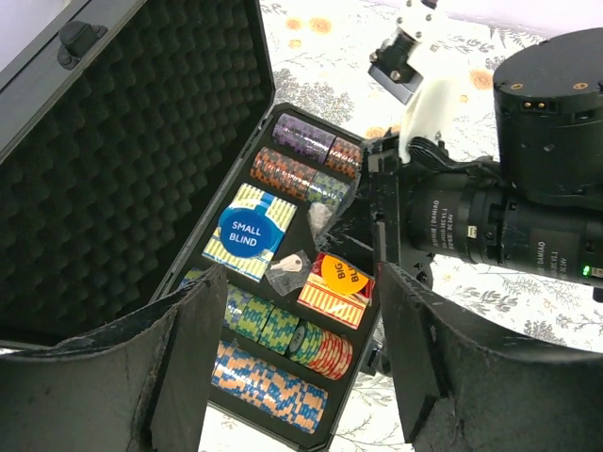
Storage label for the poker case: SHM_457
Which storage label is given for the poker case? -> The poker case's storage label is SHM_457.
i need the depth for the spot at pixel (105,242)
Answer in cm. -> 29.5 centimetres
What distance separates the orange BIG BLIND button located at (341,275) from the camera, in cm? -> 36.3 centimetres
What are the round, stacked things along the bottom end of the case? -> Blue and orange poker chips
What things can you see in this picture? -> Open case, poker chips, card decks, blind buttons, small clear bag, robot arm, patterned tablecloth
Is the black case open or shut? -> The black case is open, with its lid raised.
